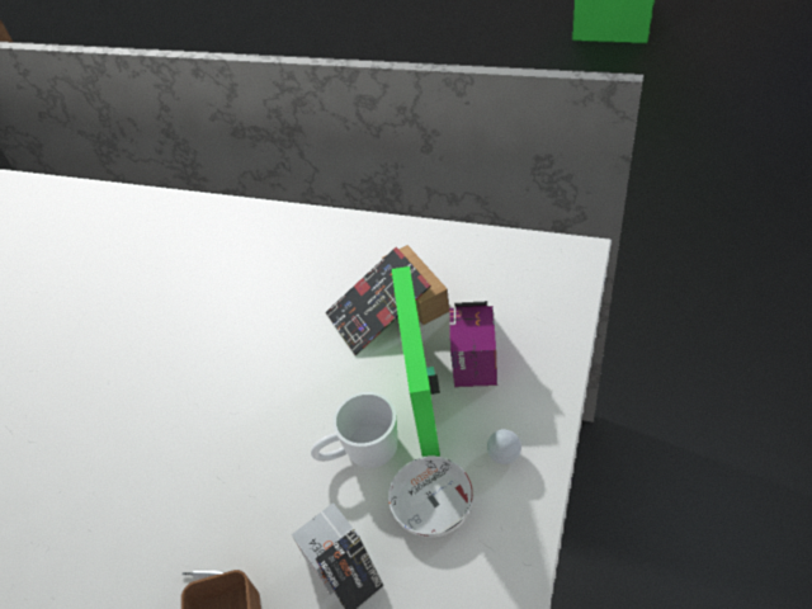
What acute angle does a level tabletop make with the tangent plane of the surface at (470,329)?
~0 deg.
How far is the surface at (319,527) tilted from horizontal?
~0 deg.
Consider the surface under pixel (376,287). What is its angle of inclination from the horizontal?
~25 deg.
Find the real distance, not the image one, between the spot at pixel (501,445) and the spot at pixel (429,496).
~10 cm.
